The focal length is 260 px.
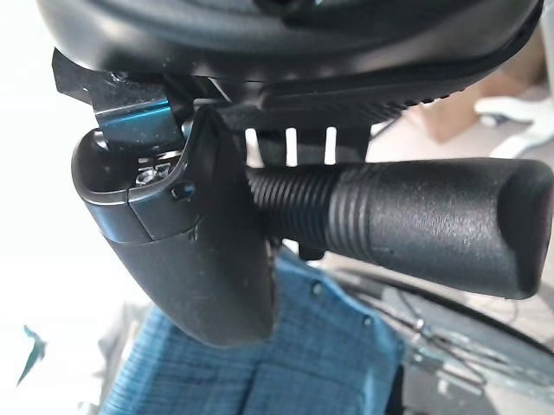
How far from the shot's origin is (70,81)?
0.06 metres

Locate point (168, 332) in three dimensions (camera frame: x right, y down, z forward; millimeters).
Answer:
(-70, 76, 171)

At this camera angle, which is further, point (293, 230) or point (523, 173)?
point (293, 230)

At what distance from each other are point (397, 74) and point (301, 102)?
22mm

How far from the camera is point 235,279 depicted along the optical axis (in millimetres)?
71

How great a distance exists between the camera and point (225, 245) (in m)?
0.07

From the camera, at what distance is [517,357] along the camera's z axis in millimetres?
286

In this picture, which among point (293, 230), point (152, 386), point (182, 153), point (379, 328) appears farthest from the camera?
point (379, 328)

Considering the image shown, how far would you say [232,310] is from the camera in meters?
0.08

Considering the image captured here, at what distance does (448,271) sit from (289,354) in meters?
0.22

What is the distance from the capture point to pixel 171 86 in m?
0.06

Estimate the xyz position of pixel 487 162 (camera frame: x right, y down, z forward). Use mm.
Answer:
(54, -13, 66)

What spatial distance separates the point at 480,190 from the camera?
61 millimetres

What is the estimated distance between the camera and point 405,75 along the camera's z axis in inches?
2.30

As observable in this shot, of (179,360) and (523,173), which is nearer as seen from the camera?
(523,173)

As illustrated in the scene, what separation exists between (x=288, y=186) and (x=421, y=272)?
45mm

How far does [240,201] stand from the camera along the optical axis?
6.9 cm

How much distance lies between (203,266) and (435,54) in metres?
0.07

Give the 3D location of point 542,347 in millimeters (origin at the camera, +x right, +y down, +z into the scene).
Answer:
(299, 149, 287)

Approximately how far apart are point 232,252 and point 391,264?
0.143ft

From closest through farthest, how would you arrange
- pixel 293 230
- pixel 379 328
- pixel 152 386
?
1. pixel 293 230
2. pixel 152 386
3. pixel 379 328

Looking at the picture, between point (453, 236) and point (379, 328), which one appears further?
point (379, 328)

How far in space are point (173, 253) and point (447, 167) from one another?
7.4 cm
